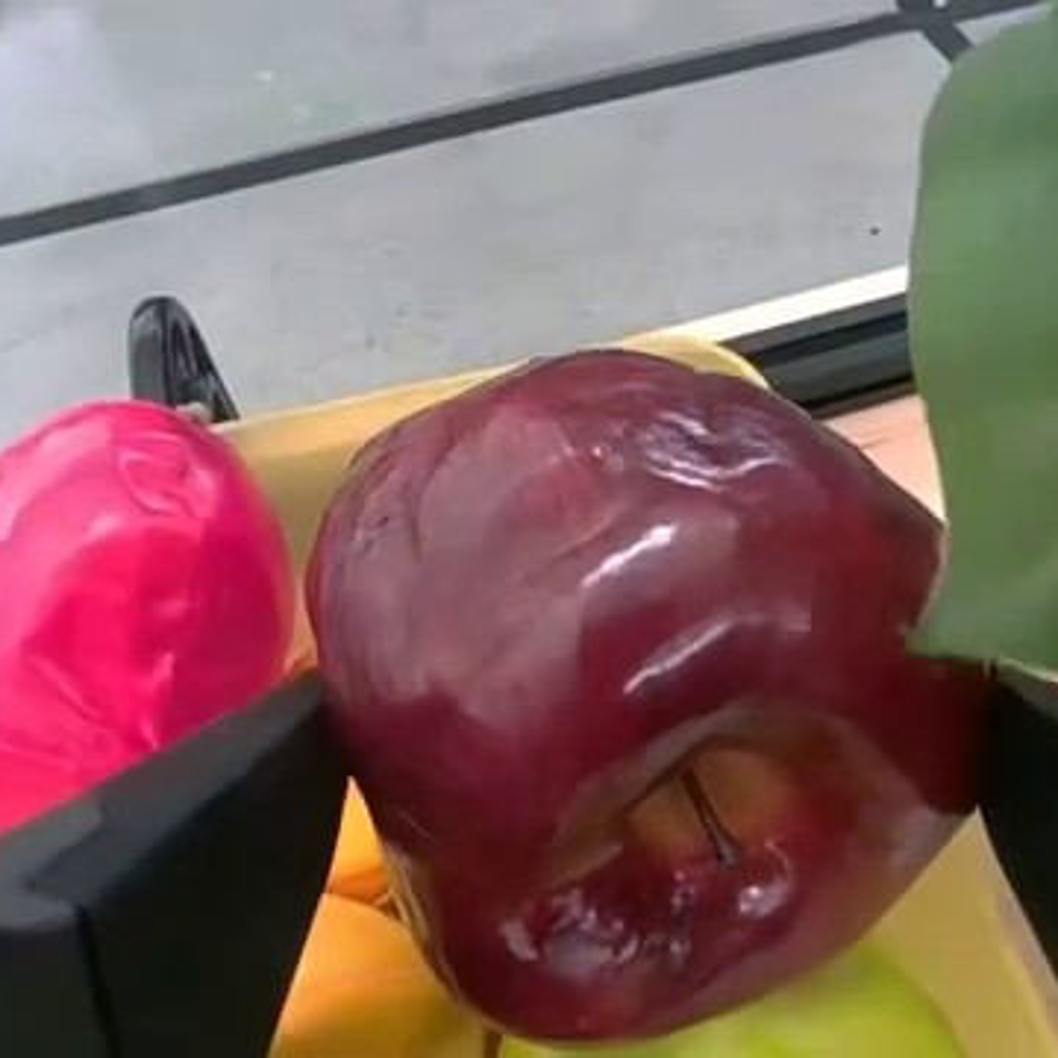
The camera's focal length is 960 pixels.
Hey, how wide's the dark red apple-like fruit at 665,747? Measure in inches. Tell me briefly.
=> Probably around 2.2 inches.
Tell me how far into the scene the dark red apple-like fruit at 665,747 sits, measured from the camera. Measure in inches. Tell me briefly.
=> Maybe 3.2 inches.
